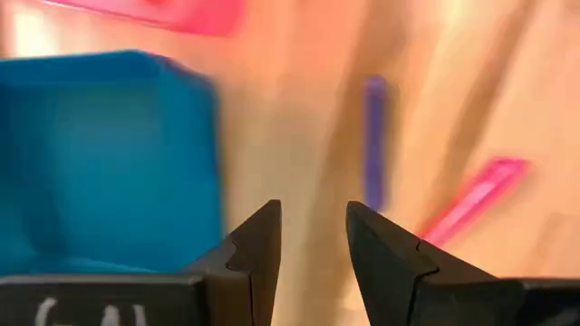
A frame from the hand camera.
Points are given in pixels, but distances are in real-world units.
Pixel (x=493, y=248) lies at a distance from pixel (x=103, y=202) of about 30.8 centimetres.
From the lens, pixel (x=493, y=248) is about 18.5 centimetres away.
The depth at pixel (x=449, y=64) is 17.0 centimetres.
In this photo, of pixel (x=415, y=168) and pixel (x=28, y=32), the one closer to the camera is pixel (x=415, y=168).
Pixel (x=206, y=260) appears at a camera distance of 6.3 centimetres.
